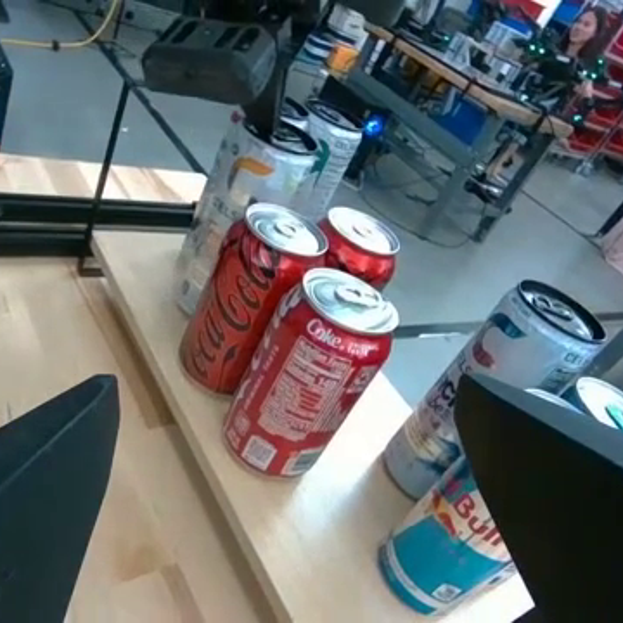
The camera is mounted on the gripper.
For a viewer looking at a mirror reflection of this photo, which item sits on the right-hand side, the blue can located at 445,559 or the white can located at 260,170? the white can
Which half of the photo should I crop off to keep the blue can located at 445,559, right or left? left
